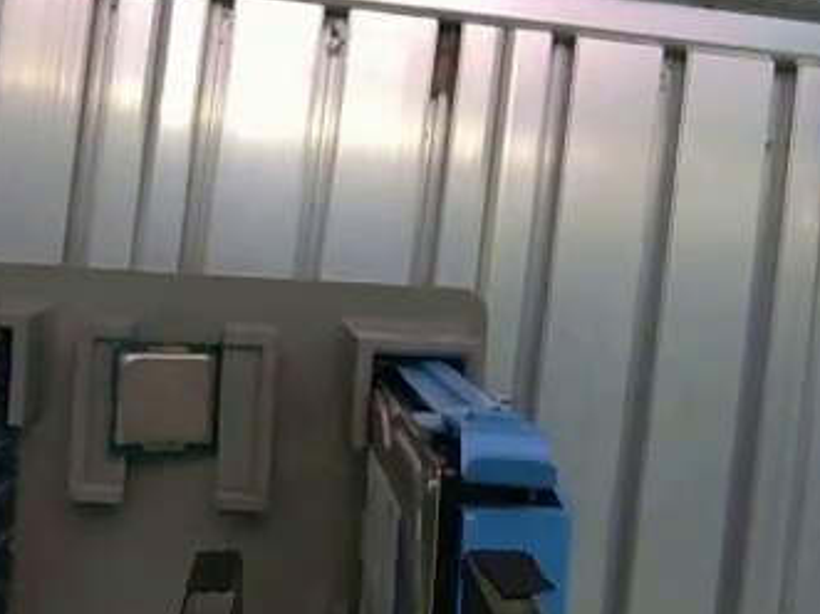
Input: To touch the disk at pixel (x=407, y=528) and then the small square processor chip at pixel (x=167, y=397), should the gripper travel to the left or right?
Output: left
Input: Which side of the disk at pixel (x=407, y=528) is the midpoint between the small square processor chip at pixel (x=167, y=397) and the disk at pixel (x=407, y=528), right or left?
Output: left
